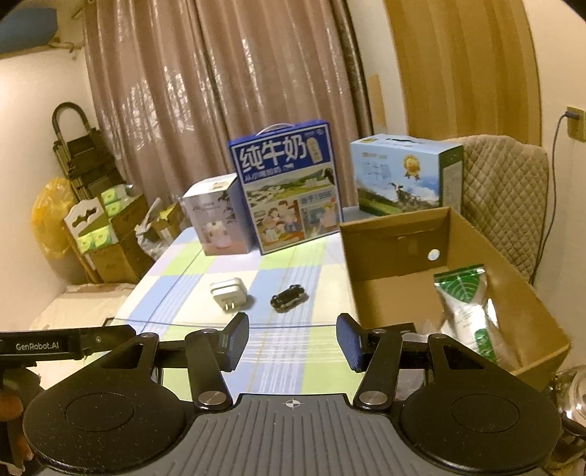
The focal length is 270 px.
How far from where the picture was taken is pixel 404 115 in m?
0.647

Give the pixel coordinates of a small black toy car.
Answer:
(288, 297)

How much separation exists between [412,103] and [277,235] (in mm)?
511

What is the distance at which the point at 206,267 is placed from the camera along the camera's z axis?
0.677 m

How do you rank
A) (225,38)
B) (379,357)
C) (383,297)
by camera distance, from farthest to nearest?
(225,38) → (383,297) → (379,357)

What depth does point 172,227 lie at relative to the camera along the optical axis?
48.36 inches

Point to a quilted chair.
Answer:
(507,205)

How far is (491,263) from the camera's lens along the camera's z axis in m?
0.309

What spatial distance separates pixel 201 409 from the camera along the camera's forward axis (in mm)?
53

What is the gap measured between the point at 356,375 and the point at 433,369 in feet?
1.036

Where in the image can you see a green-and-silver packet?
[467, 304]

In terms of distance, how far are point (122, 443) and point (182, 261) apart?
745mm

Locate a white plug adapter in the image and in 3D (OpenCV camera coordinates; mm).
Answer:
(228, 291), at (-116, 70, 490)

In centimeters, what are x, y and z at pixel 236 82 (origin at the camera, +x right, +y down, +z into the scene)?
(-32.1, -99.9, 136.0)

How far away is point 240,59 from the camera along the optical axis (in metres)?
1.279

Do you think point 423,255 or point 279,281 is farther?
point 279,281

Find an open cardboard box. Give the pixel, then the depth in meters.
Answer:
[396, 234], 0.452 meters

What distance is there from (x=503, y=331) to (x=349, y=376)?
229 millimetres

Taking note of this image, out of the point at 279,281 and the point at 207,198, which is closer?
the point at 279,281

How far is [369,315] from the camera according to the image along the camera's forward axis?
43.4 cm

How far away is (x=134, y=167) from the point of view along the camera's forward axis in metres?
1.726

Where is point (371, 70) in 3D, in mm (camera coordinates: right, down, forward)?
(343, -785, 958)
